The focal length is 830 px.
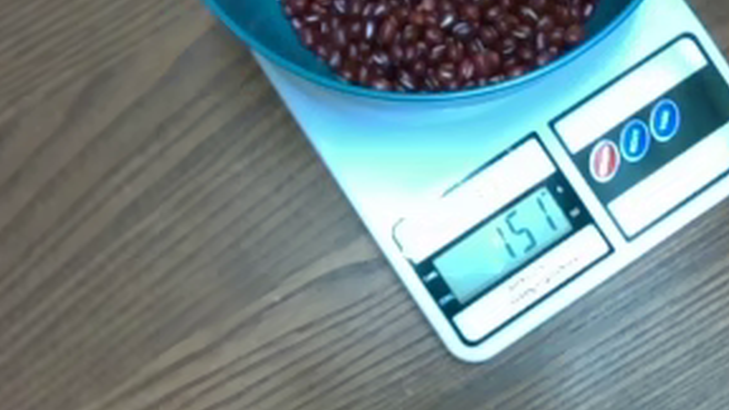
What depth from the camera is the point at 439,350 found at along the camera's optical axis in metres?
0.324

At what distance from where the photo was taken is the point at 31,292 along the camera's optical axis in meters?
0.354

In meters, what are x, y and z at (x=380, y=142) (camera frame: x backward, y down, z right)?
(-0.317, -0.023, 0.007)

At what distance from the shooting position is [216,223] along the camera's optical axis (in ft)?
1.138

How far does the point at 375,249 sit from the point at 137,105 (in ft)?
0.385

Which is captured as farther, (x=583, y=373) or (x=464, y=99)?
(x=583, y=373)

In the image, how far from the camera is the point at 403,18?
0.282 m

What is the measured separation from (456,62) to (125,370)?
0.182 metres

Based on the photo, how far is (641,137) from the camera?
307 mm

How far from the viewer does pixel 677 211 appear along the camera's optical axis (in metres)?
0.304

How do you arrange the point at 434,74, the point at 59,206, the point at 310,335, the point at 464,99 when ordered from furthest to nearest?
1. the point at 59,206
2. the point at 310,335
3. the point at 434,74
4. the point at 464,99

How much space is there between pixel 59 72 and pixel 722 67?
0.273 meters

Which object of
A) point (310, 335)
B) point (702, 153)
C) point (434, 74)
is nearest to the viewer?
point (434, 74)

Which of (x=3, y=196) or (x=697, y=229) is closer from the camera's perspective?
(x=697, y=229)

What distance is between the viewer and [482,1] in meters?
0.279

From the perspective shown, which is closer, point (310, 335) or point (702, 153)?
point (702, 153)

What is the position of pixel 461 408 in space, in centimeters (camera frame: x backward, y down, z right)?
(-31.9, 8.0, 3.9)

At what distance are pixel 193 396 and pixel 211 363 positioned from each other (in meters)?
0.014

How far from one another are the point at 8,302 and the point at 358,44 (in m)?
0.182

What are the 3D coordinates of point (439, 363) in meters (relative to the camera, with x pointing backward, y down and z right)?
(-0.323, 0.062, 0.030)

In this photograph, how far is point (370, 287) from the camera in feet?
1.090

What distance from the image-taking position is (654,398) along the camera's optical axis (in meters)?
0.308

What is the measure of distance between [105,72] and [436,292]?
0.560 feet
